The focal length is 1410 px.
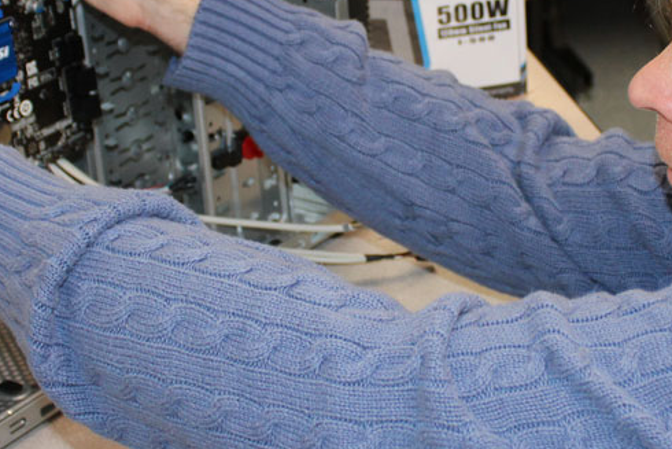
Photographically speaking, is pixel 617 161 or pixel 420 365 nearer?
pixel 420 365

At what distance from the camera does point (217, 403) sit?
799 millimetres

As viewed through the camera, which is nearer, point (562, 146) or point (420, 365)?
point (420, 365)

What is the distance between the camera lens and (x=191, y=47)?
118 centimetres

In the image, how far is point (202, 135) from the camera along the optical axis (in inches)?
53.4

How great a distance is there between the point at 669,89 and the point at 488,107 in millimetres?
328

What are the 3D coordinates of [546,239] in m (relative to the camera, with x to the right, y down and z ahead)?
(0.17, 0.01, 1.14)

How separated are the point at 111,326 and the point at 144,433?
0.25 feet

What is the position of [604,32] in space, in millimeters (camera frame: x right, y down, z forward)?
(731, -523, 3771)

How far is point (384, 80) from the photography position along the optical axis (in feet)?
3.82

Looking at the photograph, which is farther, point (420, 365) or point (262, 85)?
point (262, 85)

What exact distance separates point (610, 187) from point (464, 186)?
0.12 metres

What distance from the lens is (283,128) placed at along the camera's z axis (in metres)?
1.18

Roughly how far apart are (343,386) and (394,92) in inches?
17.7

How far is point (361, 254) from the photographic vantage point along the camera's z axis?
144 centimetres

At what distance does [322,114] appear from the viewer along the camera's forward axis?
116 centimetres

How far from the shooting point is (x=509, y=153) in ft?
3.80

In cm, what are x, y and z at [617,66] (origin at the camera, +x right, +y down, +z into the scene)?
(73, -41, 357)

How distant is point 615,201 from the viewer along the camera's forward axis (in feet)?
3.68

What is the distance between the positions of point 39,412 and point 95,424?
354mm
